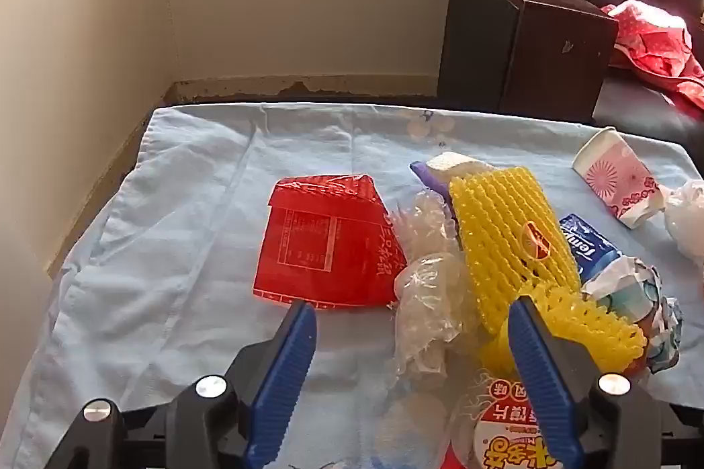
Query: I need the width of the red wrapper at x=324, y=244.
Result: roughly 0.076 metres
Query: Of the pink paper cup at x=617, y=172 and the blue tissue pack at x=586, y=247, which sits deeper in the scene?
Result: the pink paper cup
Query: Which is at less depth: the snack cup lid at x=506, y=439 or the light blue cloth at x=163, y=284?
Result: the snack cup lid
